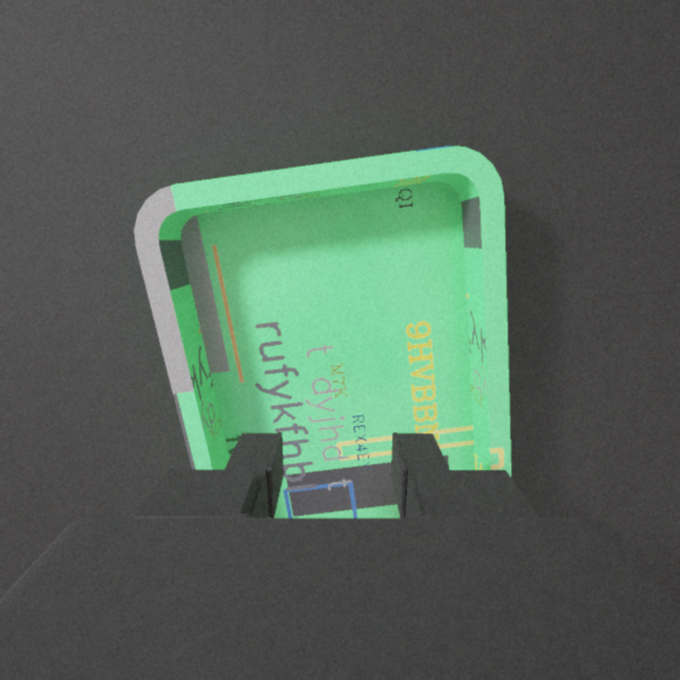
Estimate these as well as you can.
**Question:** Need depth of the tray @ 335,318 from the camera.
**Answer:** Approximately 0.150 m.

**Question:** how far is pixel 20,204 from the tray @ 335,318 in real life
**Answer:** Roughly 0.121 m.

**Question:** Where along the depth axis is pixel 39,520, counting from the camera?
**Answer:** Approximately 0.174 m.

**Question:** Distance, pixel 38,231 to pixel 463,63?
**Answer:** Around 0.161 m.

